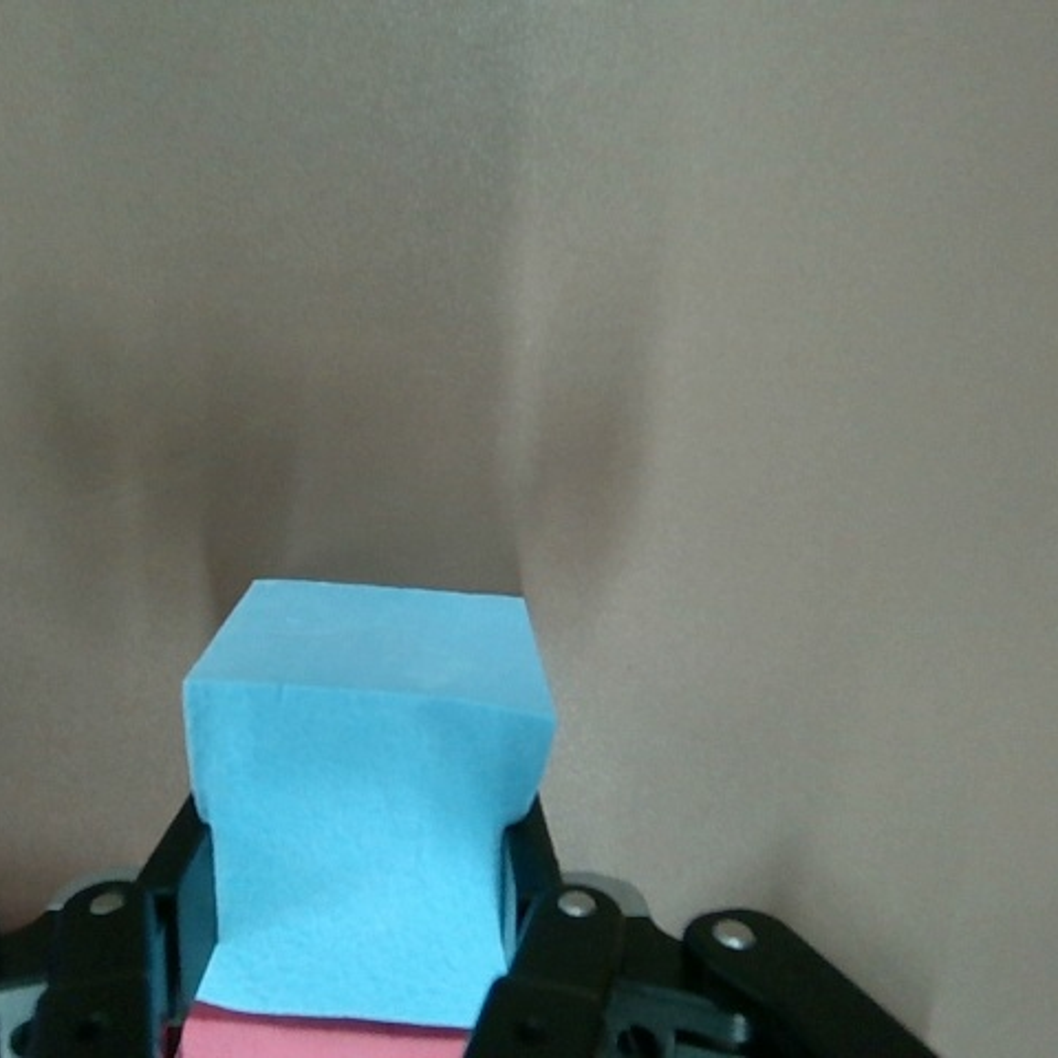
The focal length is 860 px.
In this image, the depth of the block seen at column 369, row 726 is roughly 13.5 centimetres.
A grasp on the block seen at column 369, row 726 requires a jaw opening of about 5.4 centimetres.
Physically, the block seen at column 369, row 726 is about 8.0 centimetres in length.
